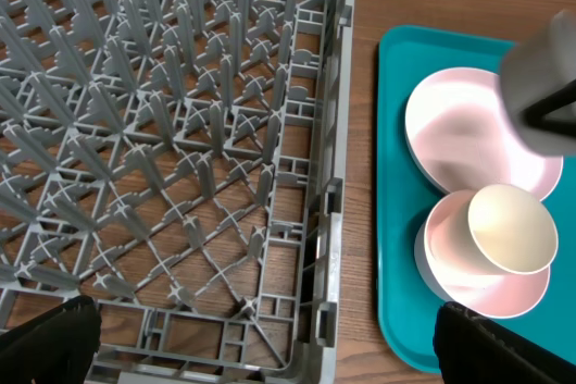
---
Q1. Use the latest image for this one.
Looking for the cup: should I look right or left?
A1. right

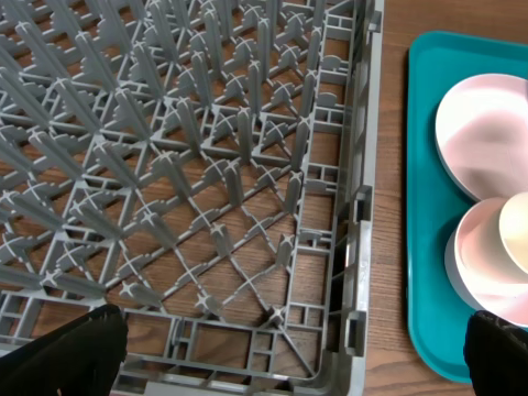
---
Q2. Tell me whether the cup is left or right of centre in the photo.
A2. right

